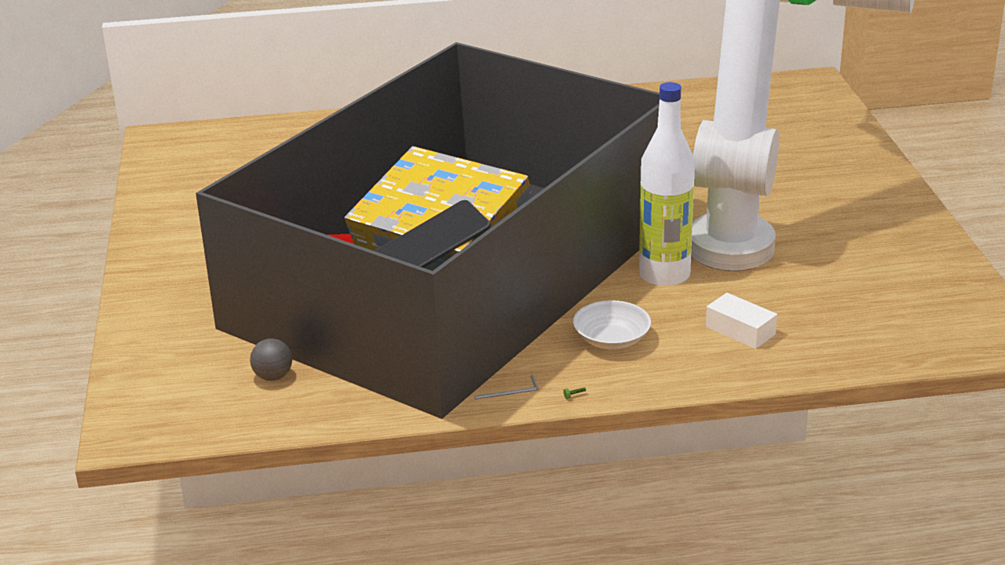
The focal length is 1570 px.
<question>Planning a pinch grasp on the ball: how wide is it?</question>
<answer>Approximately 0.06 meters.</answer>
